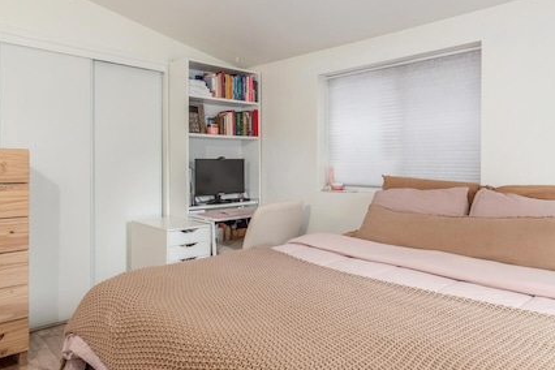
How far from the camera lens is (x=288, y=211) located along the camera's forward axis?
3.02 metres

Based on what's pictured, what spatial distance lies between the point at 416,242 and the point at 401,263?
343 millimetres

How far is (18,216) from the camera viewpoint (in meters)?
2.26

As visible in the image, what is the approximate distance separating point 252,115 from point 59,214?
1833 millimetres

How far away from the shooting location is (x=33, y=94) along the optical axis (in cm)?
274

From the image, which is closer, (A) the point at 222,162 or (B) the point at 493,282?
(B) the point at 493,282

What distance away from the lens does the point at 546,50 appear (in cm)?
239

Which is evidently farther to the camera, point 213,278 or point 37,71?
point 37,71

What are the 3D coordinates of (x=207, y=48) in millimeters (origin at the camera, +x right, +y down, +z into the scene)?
(-617, -1198, 3622)

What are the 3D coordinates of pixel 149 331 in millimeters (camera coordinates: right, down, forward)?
(-387, 439, 1255)

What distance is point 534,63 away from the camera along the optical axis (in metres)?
2.43

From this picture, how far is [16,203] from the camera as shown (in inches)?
88.5

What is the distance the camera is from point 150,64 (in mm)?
3339

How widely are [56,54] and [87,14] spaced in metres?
0.39

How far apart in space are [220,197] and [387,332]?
8.82 ft

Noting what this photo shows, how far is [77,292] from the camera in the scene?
3012mm

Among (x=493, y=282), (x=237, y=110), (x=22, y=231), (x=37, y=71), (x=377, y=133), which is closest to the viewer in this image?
(x=493, y=282)

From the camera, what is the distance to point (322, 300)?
1436 mm

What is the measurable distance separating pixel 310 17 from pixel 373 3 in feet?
1.47

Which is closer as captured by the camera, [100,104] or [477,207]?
[477,207]

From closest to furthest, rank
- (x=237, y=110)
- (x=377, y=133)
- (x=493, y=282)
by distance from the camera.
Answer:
(x=493, y=282) → (x=377, y=133) → (x=237, y=110)

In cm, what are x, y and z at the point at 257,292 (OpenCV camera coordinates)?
(-7, 38, 150)

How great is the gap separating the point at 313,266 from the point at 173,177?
74.9 inches
